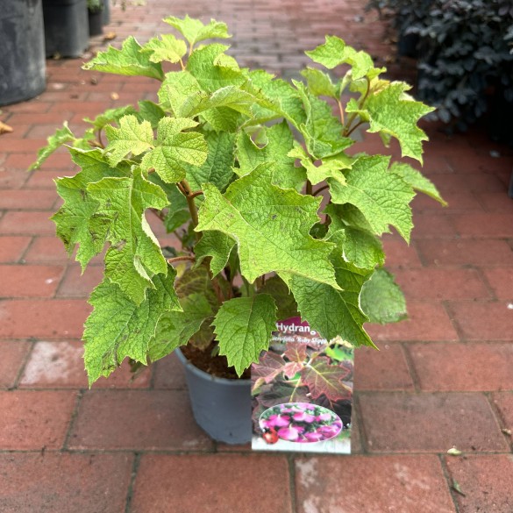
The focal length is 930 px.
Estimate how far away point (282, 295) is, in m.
1.15
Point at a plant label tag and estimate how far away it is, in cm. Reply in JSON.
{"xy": [302, 392], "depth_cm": 120.2}
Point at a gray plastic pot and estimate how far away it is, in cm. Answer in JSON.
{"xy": [219, 404], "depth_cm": 127.3}
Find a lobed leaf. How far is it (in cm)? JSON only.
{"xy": [268, 227], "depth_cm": 94.3}
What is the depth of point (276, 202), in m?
0.95
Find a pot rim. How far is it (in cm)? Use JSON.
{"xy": [208, 375], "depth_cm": 123.3}
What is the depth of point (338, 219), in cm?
108.4
